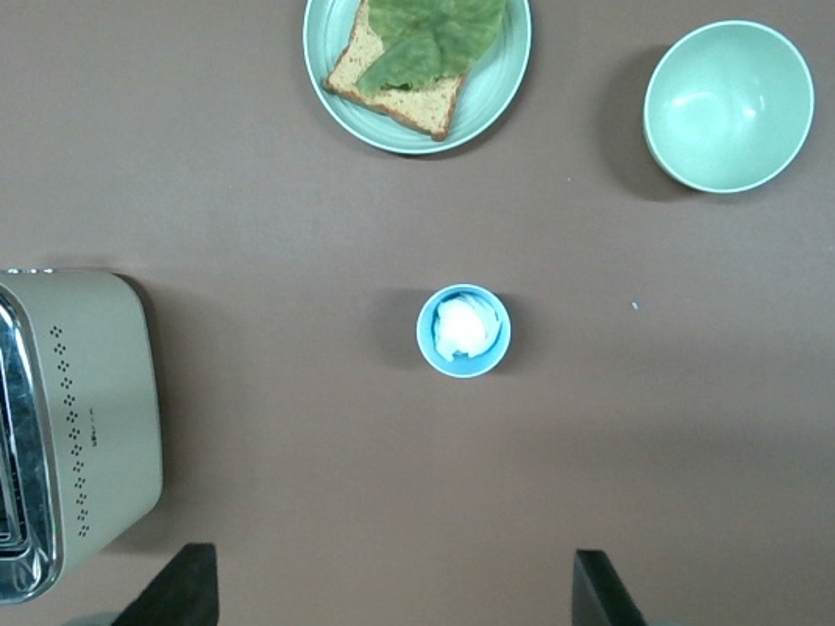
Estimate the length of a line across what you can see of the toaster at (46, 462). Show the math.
Real size ~ 25.3 cm
Edges: (46, 269), (46, 590)
Apparent size = 590 - 269 = 321 px
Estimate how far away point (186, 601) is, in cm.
13.4
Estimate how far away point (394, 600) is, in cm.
62.3
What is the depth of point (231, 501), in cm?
61.8
